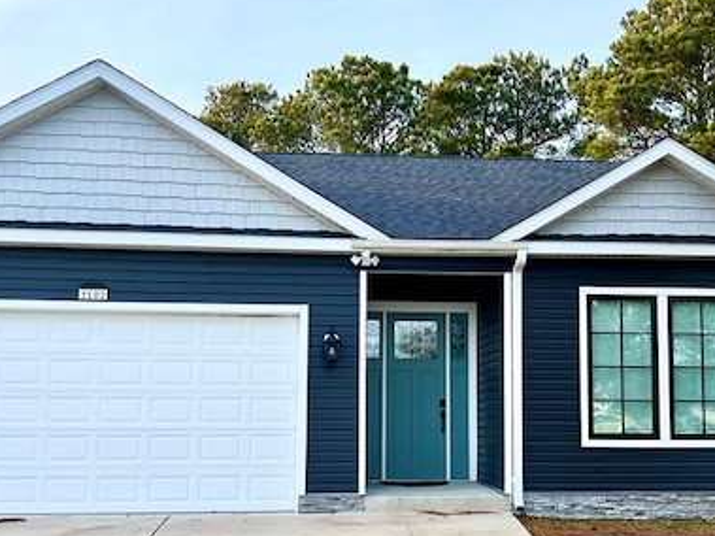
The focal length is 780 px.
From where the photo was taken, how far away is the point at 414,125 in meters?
23.7

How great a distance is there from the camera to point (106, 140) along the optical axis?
8390mm

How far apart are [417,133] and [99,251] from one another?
16.2 meters

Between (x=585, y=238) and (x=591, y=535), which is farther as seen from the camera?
(x=585, y=238)

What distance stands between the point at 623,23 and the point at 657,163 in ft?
44.5

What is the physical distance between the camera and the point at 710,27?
717 inches

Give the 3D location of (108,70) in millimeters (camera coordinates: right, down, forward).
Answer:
(-2531, -1993, 8241)

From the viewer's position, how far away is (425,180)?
34.7 ft

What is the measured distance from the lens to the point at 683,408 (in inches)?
319

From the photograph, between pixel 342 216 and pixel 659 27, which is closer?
pixel 342 216

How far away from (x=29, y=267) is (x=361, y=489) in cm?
408

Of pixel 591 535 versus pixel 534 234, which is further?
pixel 534 234

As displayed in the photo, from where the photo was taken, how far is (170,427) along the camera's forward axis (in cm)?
795

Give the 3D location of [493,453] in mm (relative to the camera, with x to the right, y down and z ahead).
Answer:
(1535, 2096, 8619)

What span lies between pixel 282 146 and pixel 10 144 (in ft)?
51.0

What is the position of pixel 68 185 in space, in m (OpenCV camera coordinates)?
(-2.98, -0.84, 8.27)

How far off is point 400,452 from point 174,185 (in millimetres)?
4033

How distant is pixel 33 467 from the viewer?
25.6 feet

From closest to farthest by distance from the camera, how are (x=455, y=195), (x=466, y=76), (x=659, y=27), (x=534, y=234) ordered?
(x=534, y=234), (x=455, y=195), (x=659, y=27), (x=466, y=76)

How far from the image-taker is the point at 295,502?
25.9 ft

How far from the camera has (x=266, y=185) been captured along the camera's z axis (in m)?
8.34

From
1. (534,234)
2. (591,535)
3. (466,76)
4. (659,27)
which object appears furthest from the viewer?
(466,76)

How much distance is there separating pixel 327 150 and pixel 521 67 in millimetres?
6499
